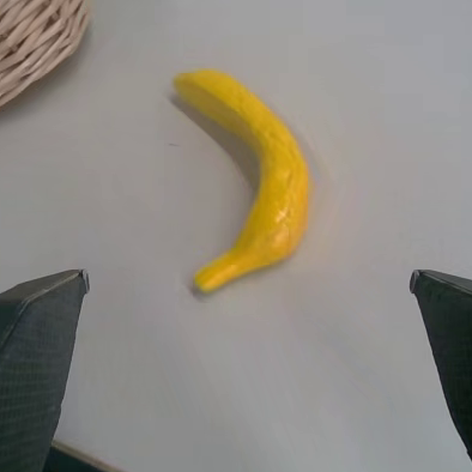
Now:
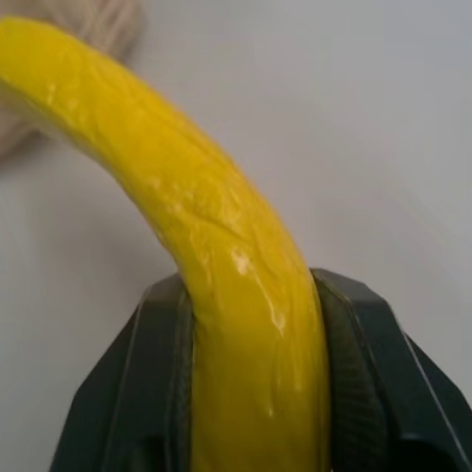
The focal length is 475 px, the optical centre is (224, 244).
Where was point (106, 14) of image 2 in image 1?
[71, 8]
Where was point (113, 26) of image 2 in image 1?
[75, 16]
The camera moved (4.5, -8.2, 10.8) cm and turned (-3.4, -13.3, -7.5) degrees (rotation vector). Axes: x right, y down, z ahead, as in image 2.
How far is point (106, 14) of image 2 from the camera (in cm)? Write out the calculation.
Same point in image 1: (71, 8)
Lens distortion: small
Corrected for the turn = (71, 8) rotated by (3.4, 13.3, 7.5) degrees = (216, -29)
Parallax in x = 216 - 106 = 110 px
Pixels from centre = 216 - 224 = -8 px
Depth = (focal length * move right - pixels from centre * move ahead) / parallax = (475 * 4.5 - (-8) * 10.8) / 110 = (2137.5 - (-86.4)) / 110 = 2223.9 / 110 = 20.2 cm
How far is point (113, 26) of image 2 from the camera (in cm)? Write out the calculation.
Same point in image 1: (75, 16)
Lens distortion: small
Corrected for the turn = (75, 16) rotated by (3.4, 13.3, 7.5) degrees = (219, -21)
Parallax in x = 219 - 113 = 106 px
Pixels from centre = 219 - 224 = -5 px
Depth = (focal length * move right - pixels from centre * move ahead) / parallax = (475 * 4.5 - (-5) * 10.8) / 106 = (2137.5 - (-54)) / 106 = 2191.5 / 106 = 20.7 cm
